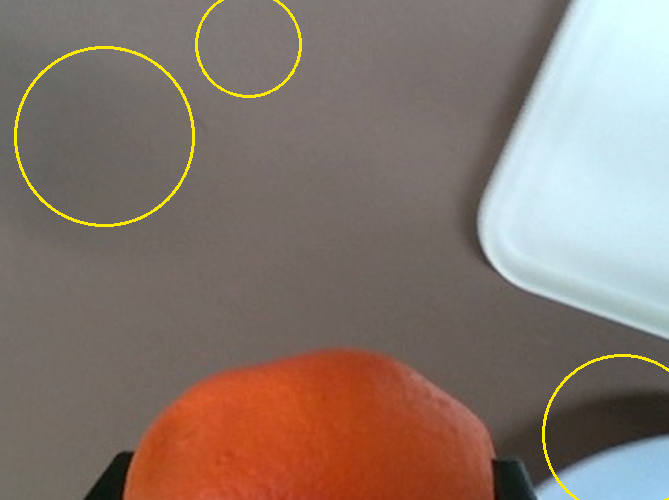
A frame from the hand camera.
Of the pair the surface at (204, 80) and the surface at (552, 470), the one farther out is the surface at (552, 470).
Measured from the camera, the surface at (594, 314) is 36.8 centimetres away.
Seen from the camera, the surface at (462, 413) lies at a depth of 14.8 centimetres.
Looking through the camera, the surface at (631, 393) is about 38.3 centimetres away.
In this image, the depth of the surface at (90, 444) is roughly 41.5 centimetres.
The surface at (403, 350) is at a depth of 38.2 centimetres.
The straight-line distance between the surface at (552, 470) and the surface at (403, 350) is 10.4 centimetres.
